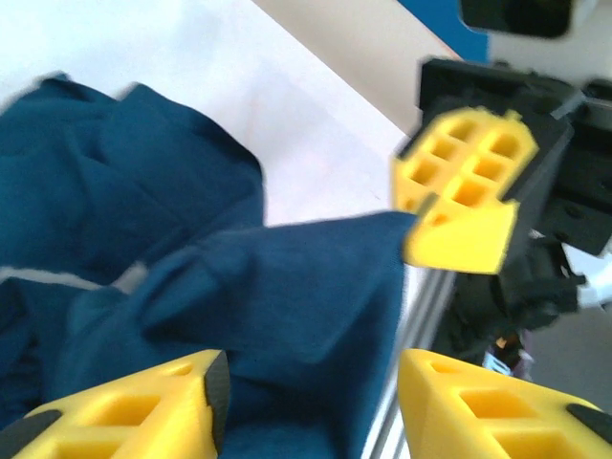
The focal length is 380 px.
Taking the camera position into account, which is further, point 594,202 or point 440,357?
point 594,202

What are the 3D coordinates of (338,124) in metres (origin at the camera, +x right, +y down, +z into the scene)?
(0.048, -0.159, 0.573)

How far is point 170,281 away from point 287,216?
0.310m

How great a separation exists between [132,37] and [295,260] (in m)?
0.476

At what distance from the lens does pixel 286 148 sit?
49.6 cm

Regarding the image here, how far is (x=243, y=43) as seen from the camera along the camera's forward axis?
1.864 ft

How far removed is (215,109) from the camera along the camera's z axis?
47.5 centimetres

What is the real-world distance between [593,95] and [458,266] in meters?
0.088

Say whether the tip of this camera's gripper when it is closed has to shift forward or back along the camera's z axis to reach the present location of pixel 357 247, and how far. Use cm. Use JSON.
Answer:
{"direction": "forward", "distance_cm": 3.7}

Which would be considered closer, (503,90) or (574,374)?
(503,90)

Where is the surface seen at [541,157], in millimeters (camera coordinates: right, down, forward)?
(81, -25, 129)

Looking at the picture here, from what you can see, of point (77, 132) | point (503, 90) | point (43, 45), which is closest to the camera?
point (503, 90)

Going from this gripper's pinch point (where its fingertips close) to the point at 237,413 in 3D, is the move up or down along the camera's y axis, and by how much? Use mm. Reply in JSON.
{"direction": "down", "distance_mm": 43}

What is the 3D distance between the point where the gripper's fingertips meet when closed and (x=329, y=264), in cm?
4.4

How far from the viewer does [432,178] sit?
0.142 metres

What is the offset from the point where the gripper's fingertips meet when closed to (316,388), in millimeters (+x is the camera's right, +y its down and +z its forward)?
(2, 34, 68)

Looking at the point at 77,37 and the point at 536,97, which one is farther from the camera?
the point at 77,37

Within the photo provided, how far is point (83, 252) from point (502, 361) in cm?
49.0

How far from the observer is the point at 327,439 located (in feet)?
0.528

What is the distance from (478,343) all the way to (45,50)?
23.68 inches

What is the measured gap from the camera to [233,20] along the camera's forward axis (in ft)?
1.928

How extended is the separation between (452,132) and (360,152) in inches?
16.58

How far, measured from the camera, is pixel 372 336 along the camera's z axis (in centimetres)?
14.7

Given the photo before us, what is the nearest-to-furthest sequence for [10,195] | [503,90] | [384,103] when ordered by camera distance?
1. [503,90]
2. [10,195]
3. [384,103]

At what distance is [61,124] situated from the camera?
34.4 cm

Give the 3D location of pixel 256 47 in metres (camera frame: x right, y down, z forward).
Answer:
(-0.077, -0.281, 0.579)

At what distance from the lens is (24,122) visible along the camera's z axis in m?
0.333
